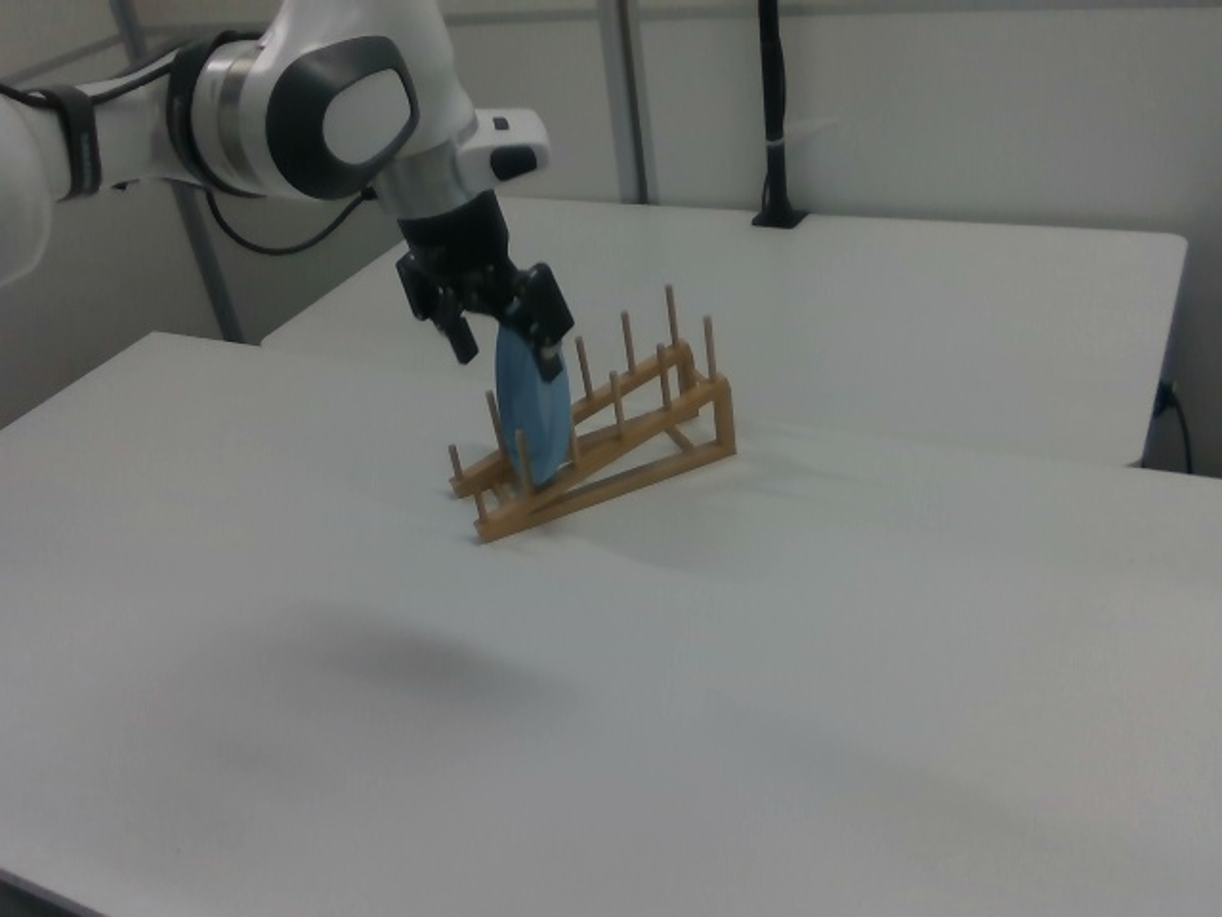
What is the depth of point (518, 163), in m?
0.817
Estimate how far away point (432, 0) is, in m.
0.763
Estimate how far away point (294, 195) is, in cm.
73.0
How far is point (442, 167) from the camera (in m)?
0.797
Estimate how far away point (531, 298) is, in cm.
85.8
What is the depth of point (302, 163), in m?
0.701
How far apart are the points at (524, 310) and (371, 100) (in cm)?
22.5
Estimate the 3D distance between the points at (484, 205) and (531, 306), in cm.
8.1
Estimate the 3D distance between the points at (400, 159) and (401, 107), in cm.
5.7
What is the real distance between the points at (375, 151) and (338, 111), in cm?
3.5
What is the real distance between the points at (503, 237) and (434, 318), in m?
0.116
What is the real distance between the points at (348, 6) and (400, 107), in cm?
6.6
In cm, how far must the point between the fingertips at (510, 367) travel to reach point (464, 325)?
5.4
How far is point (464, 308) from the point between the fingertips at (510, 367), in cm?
6.8
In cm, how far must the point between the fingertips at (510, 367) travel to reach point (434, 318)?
7.4
